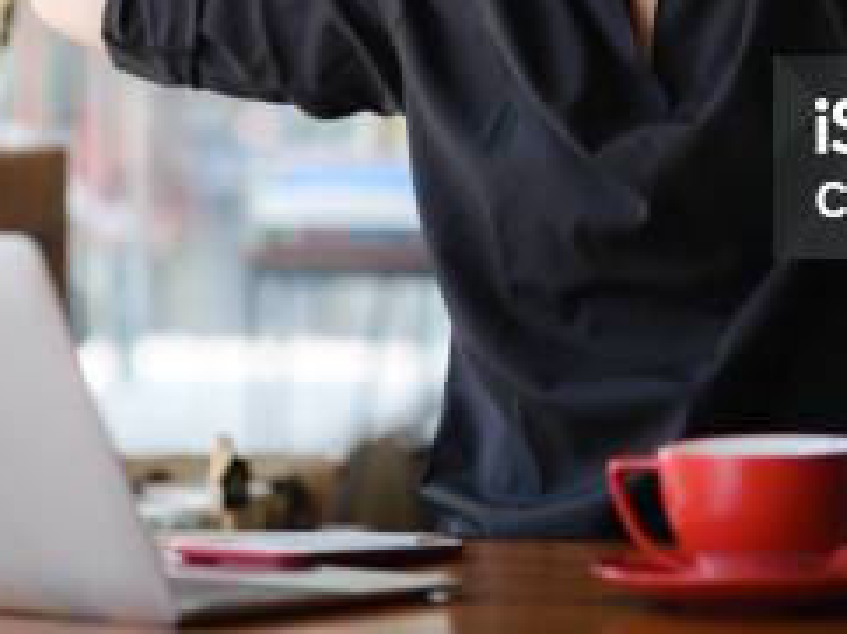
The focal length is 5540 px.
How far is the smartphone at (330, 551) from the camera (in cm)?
287.2
